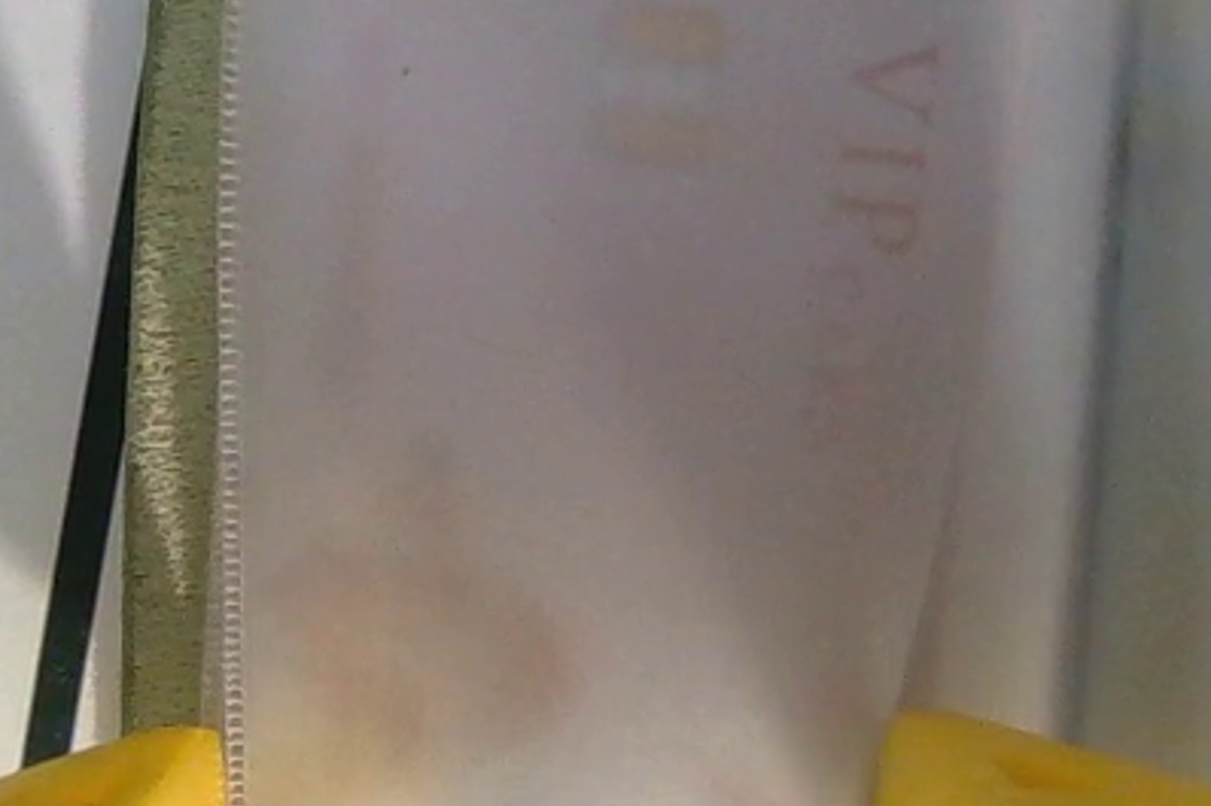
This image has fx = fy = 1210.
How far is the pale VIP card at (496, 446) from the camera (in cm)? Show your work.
True size ≈ 5.3 cm
Endpoints: (229, 442), (953, 453)
Apparent size = √((953 - 229)² + (453 - 442)²) = 724 px
Depth = focal length · true size / apparent size = 1210 · 5.3 / 724 = 8.9 cm
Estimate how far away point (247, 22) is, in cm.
9.0
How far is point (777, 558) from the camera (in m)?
0.088
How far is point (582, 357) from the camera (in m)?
0.087
